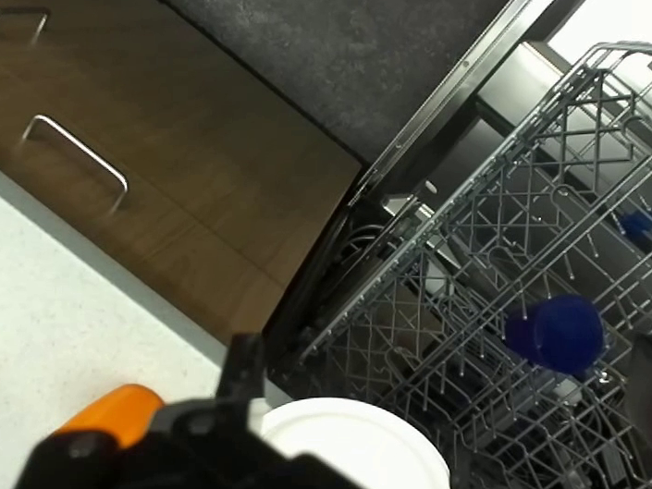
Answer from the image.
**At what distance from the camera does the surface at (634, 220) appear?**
98 cm

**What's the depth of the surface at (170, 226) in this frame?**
66 cm

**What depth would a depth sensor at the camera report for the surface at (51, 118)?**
65 cm

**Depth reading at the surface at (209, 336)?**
55 cm

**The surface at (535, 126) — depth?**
65 cm

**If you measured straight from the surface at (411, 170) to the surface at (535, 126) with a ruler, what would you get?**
47 cm

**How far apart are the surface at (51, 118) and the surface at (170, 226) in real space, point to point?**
15 cm

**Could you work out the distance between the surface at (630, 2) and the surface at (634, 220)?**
31 cm

